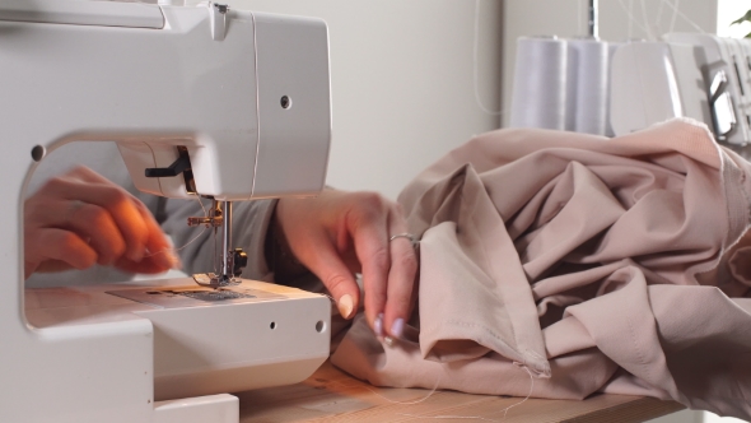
Prompt: How long would the presser foot at pixel (215,280) be if I held it up to a ruler? (Unit: cm) Roughly is fine. Don't use digits.
Response: Three centimetres.

Prompt: Give the depth of the white spool of thread at pixel (587,86) relative to the camera. (Unit: cm) Roughly is fine. Don't use digits.
Response: One hundred thirty-nine centimetres.

Prompt: Find the distance between the sewing machine bed at pixel (203,329) and the camera. (Unit: cm) Roughly is fine. Don't use digits.
Response: Eighty-one centimetres.

